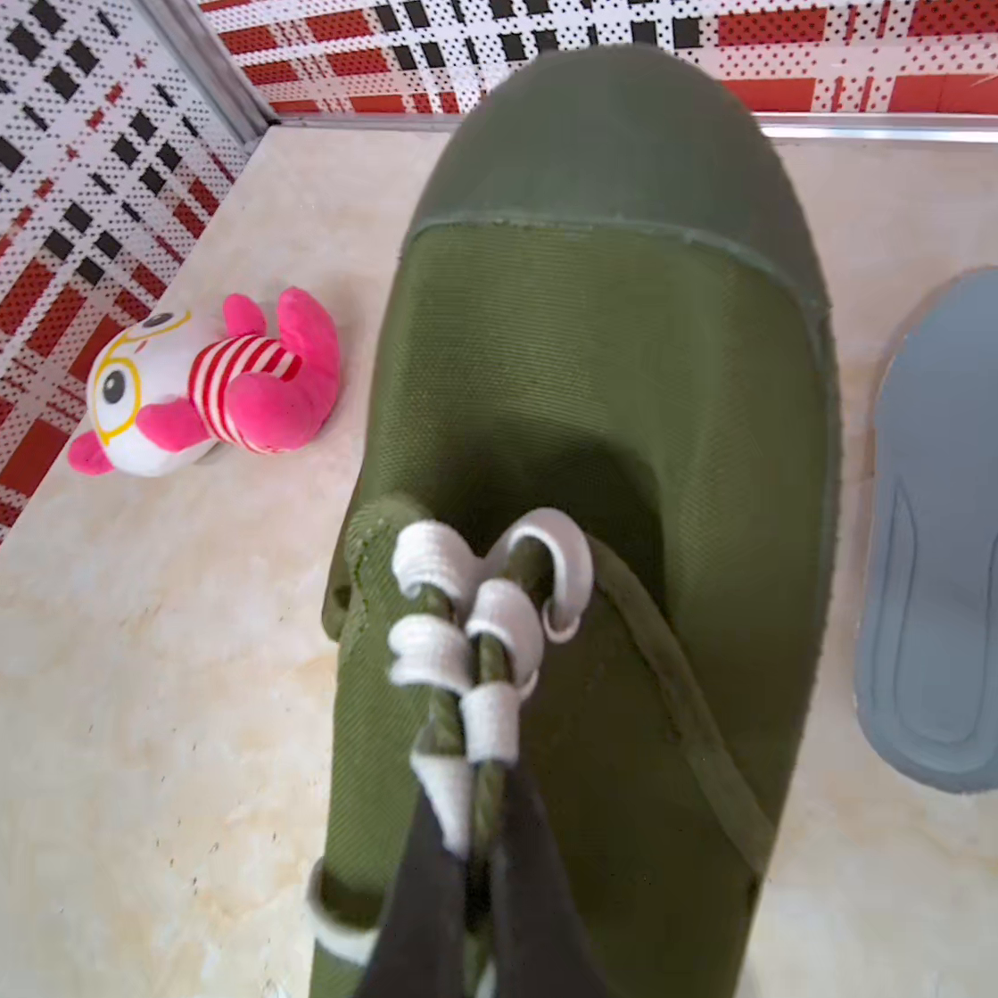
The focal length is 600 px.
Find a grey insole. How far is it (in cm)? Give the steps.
Location: (978, 408)
Endpoints: (943, 788), (994, 269)
Span in pixels = sqrt((994 - 943)**2 + (788 - 269)**2) = 521 px
Actual span ~ 24.8 cm
Distance from the camera = focal length * actual span / span in pixels = 600 * 24.8 / 521 = 28.6 cm
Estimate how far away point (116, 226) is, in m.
0.595
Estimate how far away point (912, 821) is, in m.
0.247
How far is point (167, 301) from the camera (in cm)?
57.4
